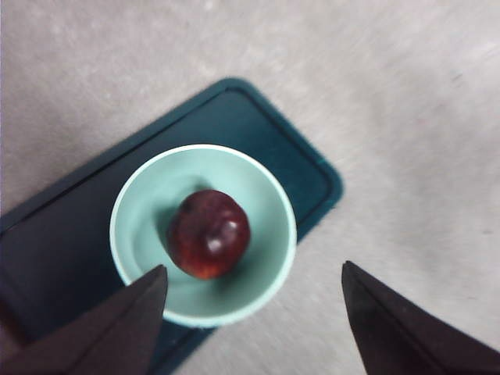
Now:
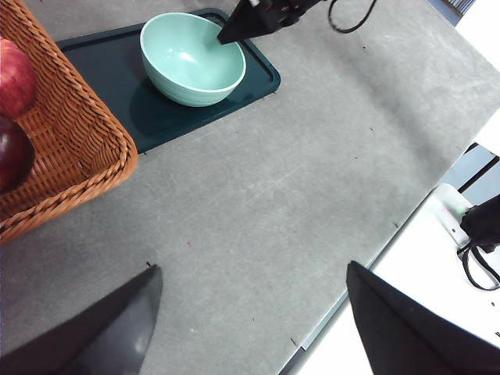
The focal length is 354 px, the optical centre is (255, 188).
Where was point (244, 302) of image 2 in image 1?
out of view
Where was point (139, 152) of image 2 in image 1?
out of view
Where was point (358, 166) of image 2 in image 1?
[474, 314]
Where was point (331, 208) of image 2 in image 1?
out of view
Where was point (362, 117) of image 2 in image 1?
[470, 214]
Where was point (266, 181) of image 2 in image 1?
out of view
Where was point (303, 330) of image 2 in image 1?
out of view
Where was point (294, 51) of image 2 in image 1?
[358, 117]
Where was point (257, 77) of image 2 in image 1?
[306, 188]
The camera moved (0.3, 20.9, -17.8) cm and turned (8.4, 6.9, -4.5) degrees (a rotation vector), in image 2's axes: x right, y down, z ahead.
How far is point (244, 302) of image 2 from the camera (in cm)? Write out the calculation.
Match in image 1: out of view, so can't triangulate
Estimated depth ≈ 35.1 cm
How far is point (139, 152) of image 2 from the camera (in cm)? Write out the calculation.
Match in image 1: out of view, so can't triangulate
Estimated depth ≈ 38.3 cm
